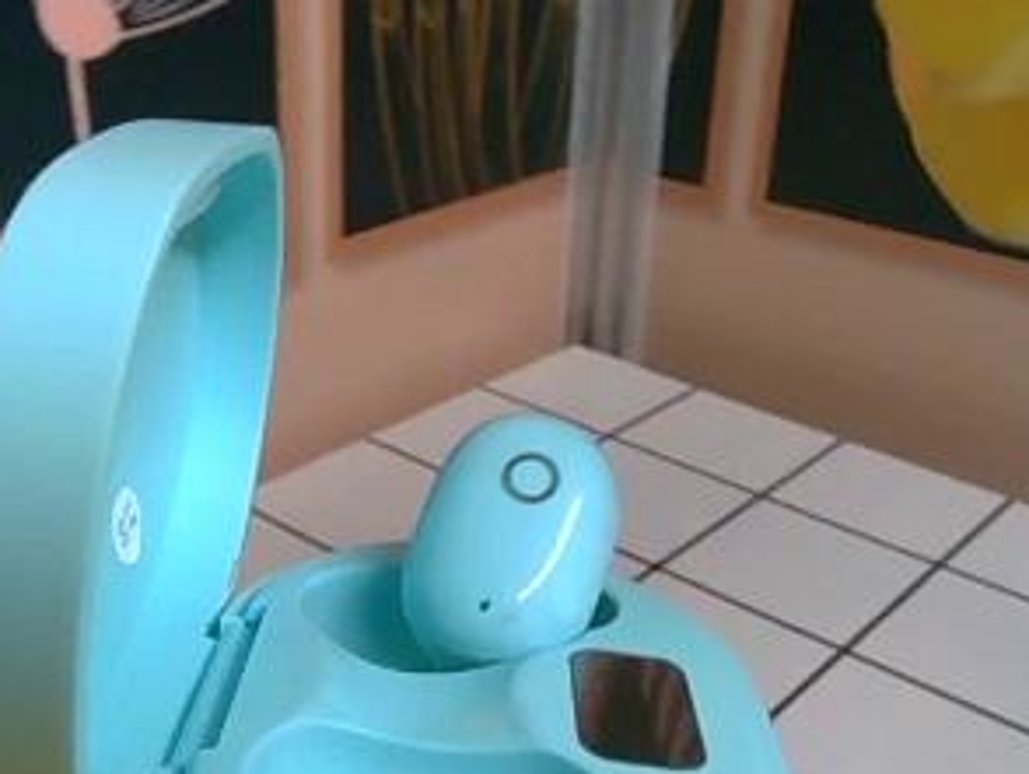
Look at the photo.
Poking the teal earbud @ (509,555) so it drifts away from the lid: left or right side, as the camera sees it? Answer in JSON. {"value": "left"}
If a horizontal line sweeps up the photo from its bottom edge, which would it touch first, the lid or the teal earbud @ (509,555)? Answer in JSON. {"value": "the teal earbud"}
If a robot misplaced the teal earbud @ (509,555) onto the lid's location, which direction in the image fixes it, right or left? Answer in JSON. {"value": "right"}
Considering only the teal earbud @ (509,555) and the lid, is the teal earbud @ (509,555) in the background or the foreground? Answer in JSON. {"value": "the background"}
